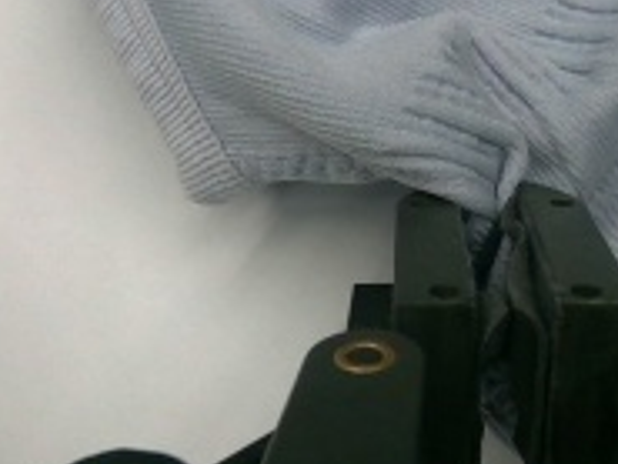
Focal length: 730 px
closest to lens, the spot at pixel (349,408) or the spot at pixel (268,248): spot at pixel (349,408)
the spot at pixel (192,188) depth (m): 0.13
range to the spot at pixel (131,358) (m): 0.13
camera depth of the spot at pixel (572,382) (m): 0.08
